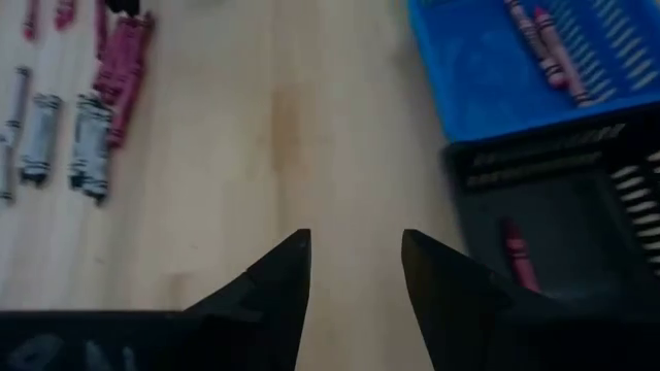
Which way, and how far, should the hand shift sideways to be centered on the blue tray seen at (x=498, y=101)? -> It's 10 centimeters right.
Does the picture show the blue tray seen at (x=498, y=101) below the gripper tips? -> No.
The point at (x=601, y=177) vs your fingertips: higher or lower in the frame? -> In the frame, the point at (x=601, y=177) appears higher than the fingertips.
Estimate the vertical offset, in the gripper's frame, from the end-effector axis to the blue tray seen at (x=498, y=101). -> You'd move 3 centimeters up.
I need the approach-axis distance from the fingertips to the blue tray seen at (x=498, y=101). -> I'd say 14 centimeters.
